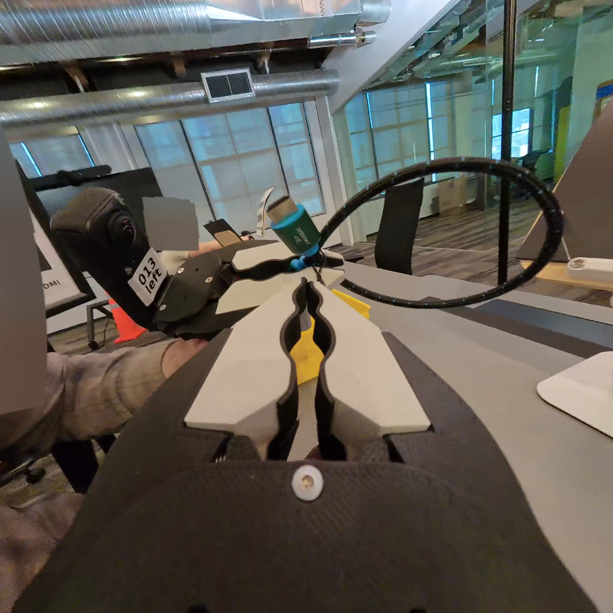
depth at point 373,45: 3.354 metres.
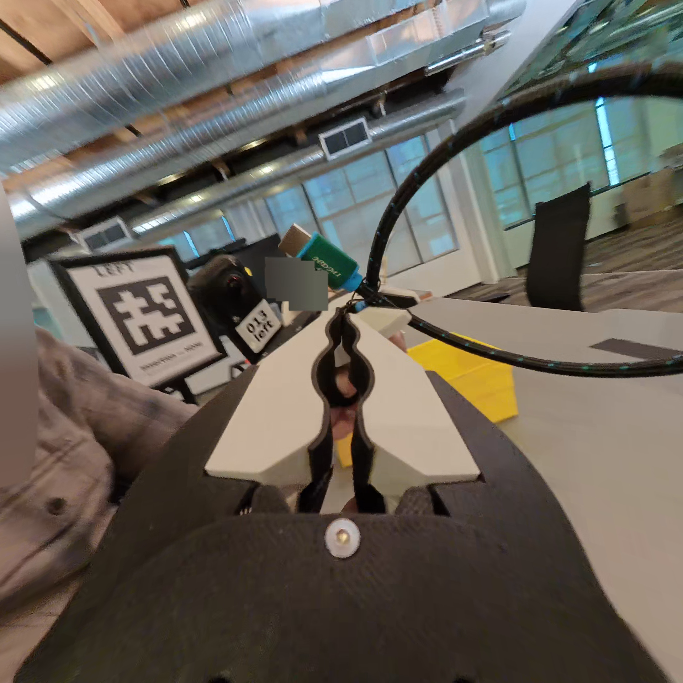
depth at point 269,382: 0.089 metres.
